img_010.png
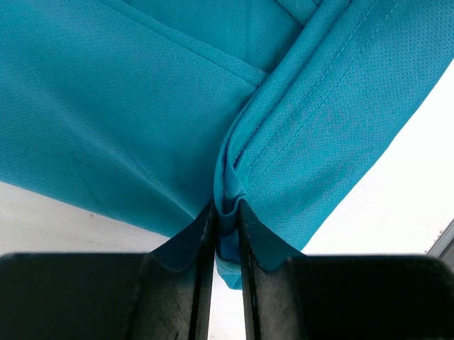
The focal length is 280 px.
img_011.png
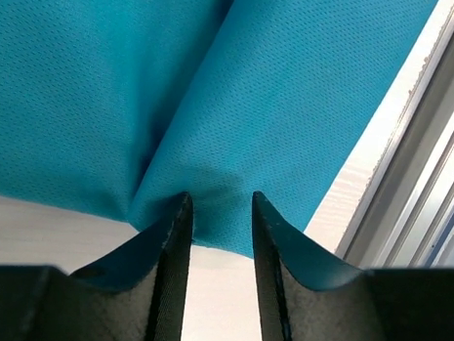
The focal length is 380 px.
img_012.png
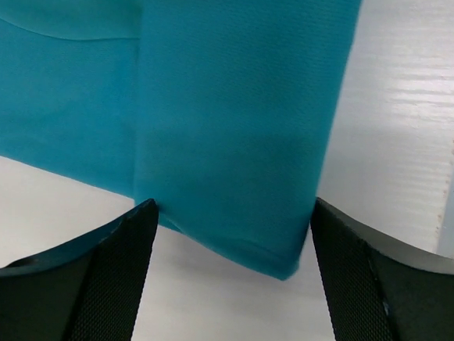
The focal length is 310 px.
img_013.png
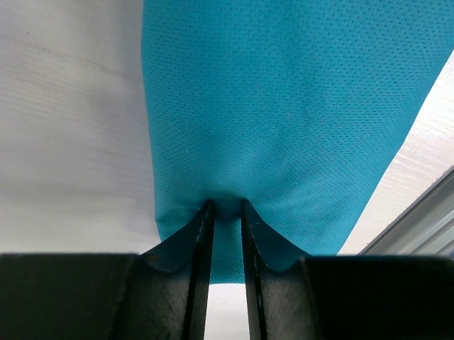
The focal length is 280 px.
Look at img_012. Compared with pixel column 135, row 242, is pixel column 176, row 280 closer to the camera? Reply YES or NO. NO
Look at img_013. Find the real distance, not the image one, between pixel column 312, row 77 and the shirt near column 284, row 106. Approx. 16 mm
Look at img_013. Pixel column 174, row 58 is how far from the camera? Approx. 105 mm
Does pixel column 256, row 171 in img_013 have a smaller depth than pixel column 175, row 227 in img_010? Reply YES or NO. YES
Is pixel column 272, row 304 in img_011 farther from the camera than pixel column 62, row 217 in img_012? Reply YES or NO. NO
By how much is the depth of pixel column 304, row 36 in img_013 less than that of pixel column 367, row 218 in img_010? 78 mm
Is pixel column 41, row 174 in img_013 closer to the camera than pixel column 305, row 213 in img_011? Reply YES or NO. YES
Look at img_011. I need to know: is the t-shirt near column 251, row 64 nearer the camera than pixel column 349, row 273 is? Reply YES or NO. NO
